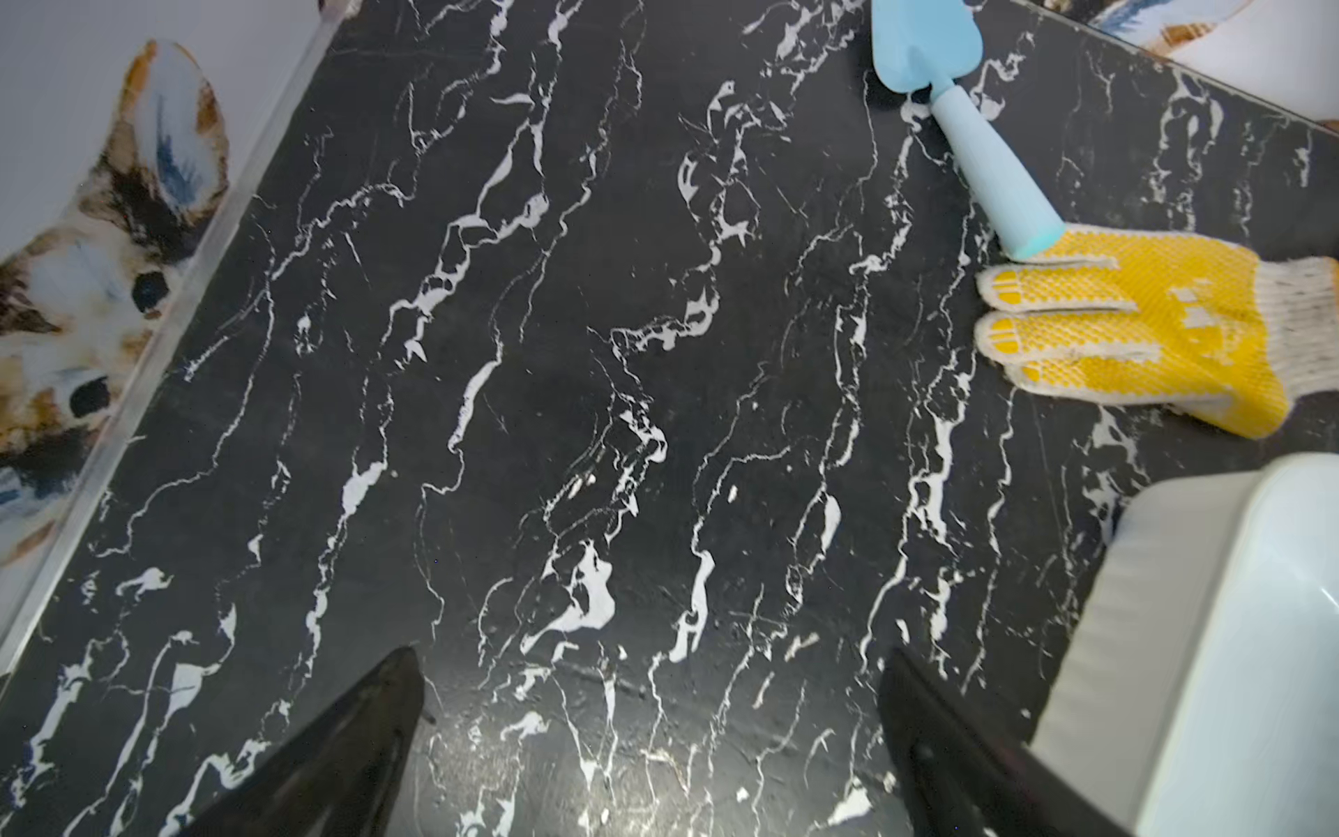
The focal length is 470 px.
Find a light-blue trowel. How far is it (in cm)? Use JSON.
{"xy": [927, 36], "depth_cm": 27.4}
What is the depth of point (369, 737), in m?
0.08
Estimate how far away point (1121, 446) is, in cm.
26.6
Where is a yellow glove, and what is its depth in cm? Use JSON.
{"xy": [1132, 318], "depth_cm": 25.6}
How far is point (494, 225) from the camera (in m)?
0.25
